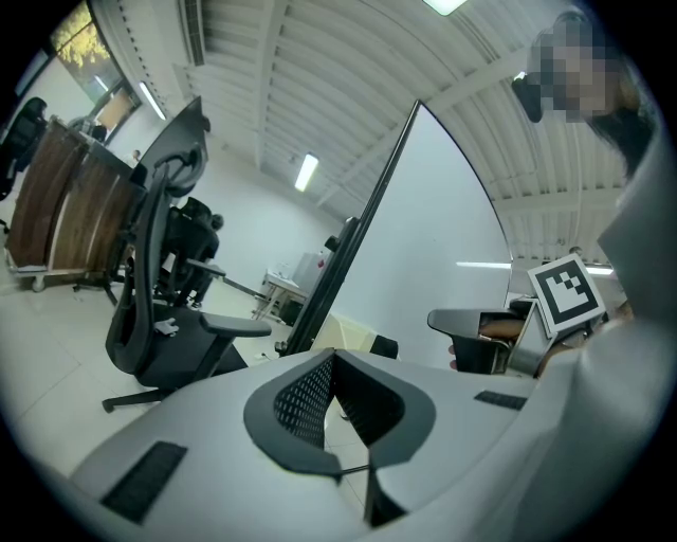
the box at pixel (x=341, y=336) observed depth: 28.5 cm
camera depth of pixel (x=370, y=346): 33.0 cm
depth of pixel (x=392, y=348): 34.6 cm
